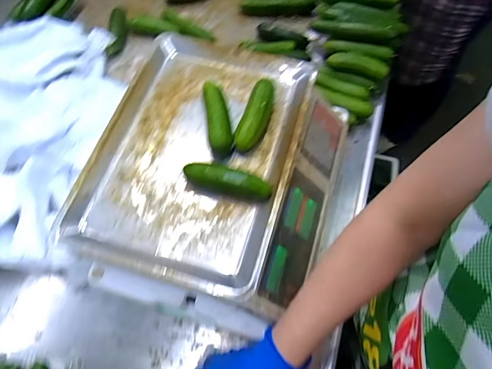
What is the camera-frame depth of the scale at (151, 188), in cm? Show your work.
Edge pixels: (80, 173), (316, 254)
True span parallel to the image plane ≈ 33.7 cm
Span in the image = √((316 - 80)² + (254 - 173)²) = 250 px
Focal length ≈ 370 px
Depth = focal length · true span / span in the image = 370 · 33.7 / 250 = 49.9 cm
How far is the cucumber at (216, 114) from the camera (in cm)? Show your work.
Edge pixels: (213, 82), (222, 157)
True span parallel to the image plane ≈ 10.0 cm
Span in the image = √((222 - 213)² + (157 - 82)²) = 76 px
Depth = focal length · true span / span in the image = 370 · 10.0 / 76 = 48.7 cm
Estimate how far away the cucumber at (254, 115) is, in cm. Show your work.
Edge pixels: (271, 80), (240, 153)
True span parallel to the image plane ≈ 10.5 cm
Span in the image = √((271 - 240)² + (153 - 80)²) = 79 px
Depth = focal length · true span / span in the image = 370 · 10.5 / 79 = 49.2 cm
